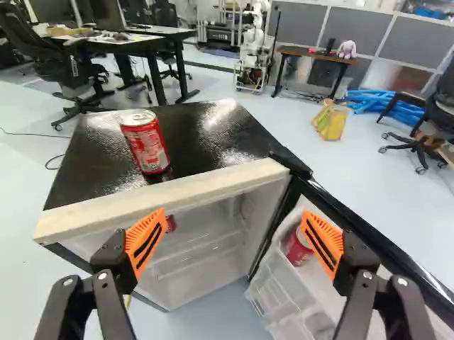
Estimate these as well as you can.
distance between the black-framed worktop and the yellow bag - 2009 mm
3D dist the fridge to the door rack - 411 mm
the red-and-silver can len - 114 mm
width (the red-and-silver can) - 54 mm
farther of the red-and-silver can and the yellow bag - the yellow bag
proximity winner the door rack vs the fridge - the fridge
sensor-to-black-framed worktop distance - 1349 mm
